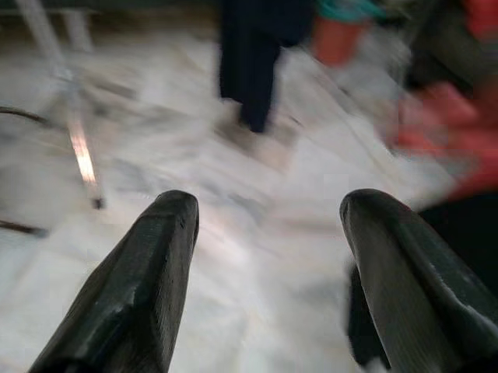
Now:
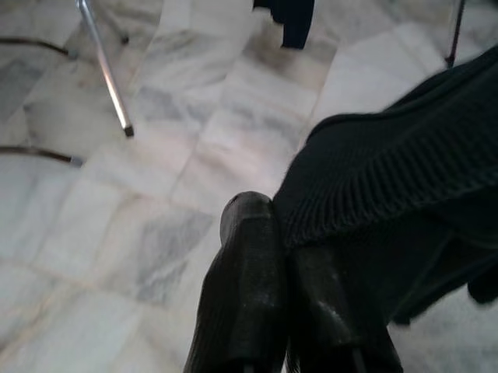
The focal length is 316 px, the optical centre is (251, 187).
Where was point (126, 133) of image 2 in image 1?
[97, 204]
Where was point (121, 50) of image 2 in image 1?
[96, 121]
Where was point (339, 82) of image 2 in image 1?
[300, 165]
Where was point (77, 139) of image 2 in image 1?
[43, 208]
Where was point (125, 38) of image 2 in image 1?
[101, 110]
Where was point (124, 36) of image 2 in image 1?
[100, 107]
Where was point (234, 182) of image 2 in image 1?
[200, 258]
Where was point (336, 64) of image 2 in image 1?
[298, 148]
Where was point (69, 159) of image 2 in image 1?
[29, 230]
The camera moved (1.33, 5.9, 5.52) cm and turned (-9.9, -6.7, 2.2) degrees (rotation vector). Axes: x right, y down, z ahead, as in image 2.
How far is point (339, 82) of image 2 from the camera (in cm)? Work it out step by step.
Match in image 1: (300, 165)
Lens distortion: small
Without the rotation = (300, 165) rotated by (9.9, 6.7, -2.2) degrees = (339, 105)
Parallax in y = 105 - 82 = 23 px
Pixels from centre = 105 - 187 = -82 px
Depth = (focal length × move down - pixels from centre × move ahead) / parallax = (316 × 5.9 - (-82) × 5.52) / 23 = (1864.4 - (-452.64)) / 23 = 2317.04 / 23 = 100.7 cm
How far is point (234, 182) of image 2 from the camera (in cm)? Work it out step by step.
Match in image 1: (200, 258)
Lens distortion: small
Without the rotation = (200, 258) rotated by (9.9, 6.7, -2.2) degrees = (240, 203)
Parallax in y = 203 - 182 = 21 px
Pixels from centre = 203 - 187 = 16 px
Depth = (focal length × move down - pixels from centre × move ahead) / parallax = (316 × 5.9 - 16 × 5.52) / 21 = (1864.4 - 88.32) / 21 = 1776.08 / 21 = 84.6 cm
